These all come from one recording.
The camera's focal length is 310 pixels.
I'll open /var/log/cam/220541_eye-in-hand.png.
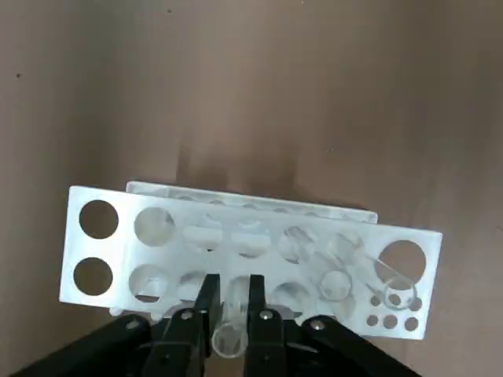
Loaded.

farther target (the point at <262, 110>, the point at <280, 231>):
the point at <262, 110>
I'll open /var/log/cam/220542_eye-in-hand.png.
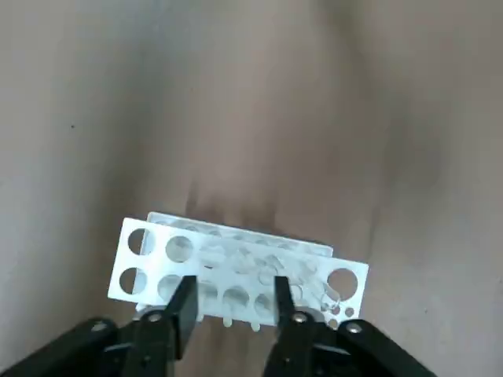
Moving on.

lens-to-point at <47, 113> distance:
34.2 cm
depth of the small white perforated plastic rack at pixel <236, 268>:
26.8 cm
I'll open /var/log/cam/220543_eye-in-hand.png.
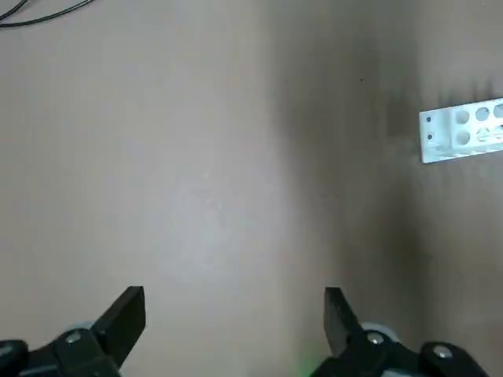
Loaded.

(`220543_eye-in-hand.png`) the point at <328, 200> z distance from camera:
61.8 cm
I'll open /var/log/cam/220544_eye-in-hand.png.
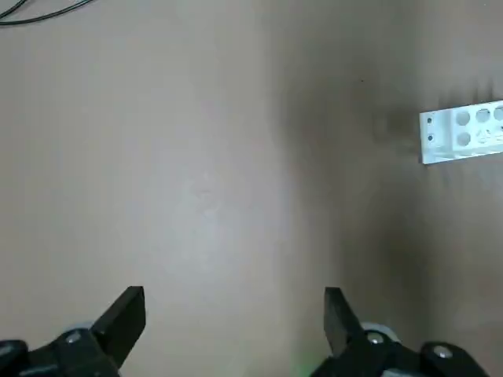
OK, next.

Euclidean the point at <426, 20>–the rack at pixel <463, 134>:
22.6 cm
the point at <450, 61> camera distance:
57.0 cm
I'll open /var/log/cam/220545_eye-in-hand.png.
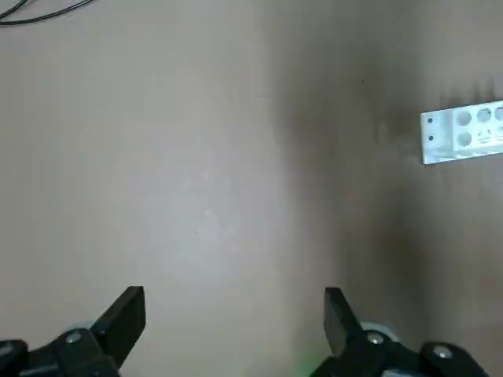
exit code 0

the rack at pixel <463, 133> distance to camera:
50.3 cm
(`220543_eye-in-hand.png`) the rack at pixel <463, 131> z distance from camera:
50.2 cm
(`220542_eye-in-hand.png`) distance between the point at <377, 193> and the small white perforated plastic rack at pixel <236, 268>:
21.8 cm
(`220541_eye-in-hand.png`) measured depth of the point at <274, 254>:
18.0 cm
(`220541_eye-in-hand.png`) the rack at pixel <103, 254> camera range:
17.7 cm
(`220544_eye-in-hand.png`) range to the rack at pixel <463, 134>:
51.1 cm
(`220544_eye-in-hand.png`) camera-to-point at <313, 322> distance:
67.1 cm
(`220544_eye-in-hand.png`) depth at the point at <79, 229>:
62.2 cm
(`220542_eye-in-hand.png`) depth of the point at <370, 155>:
38.3 cm
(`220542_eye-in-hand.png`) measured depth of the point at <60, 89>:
34.3 cm
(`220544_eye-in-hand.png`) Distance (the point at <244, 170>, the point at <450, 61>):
44.2 cm
